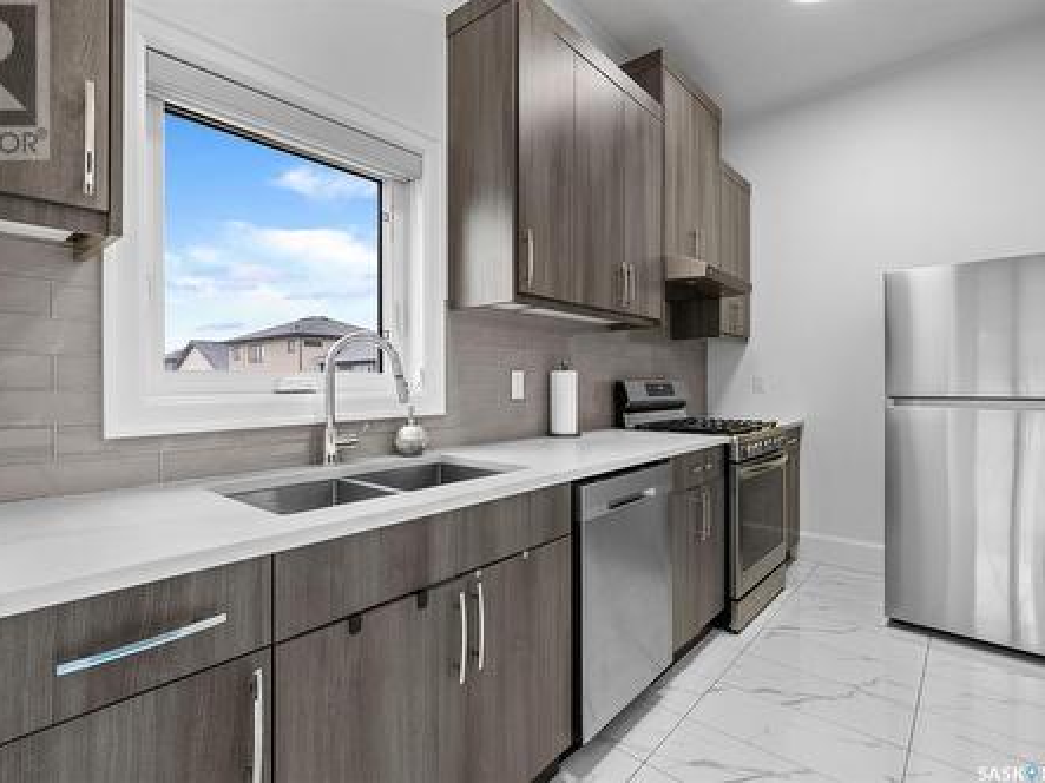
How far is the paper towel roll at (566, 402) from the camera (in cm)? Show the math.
Edges: (564, 367), (564, 436)
True span ~ 30.3 cm
Span in pixels = 436 - 367 = 69 px
Focal length ~ 560 px
Depth = focal length * true span / span in pixels = 560 * 30.3 / 69 = 245.9 cm
